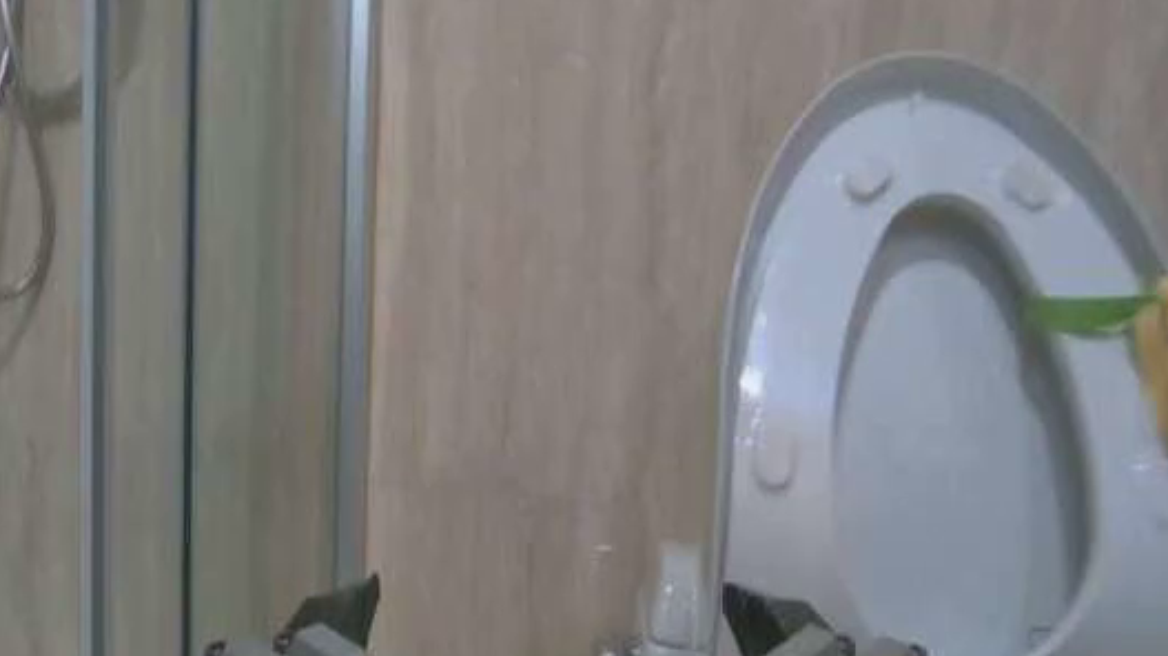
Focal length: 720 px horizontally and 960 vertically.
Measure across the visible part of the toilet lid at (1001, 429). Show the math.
True span ≈ 33.6 cm
Edges: (723, 429), (1153, 429)
Span in pixels = 1153 - 723 = 430 px
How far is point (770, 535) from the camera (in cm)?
57.5
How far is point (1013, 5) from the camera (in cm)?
85.4
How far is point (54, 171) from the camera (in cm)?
95.6
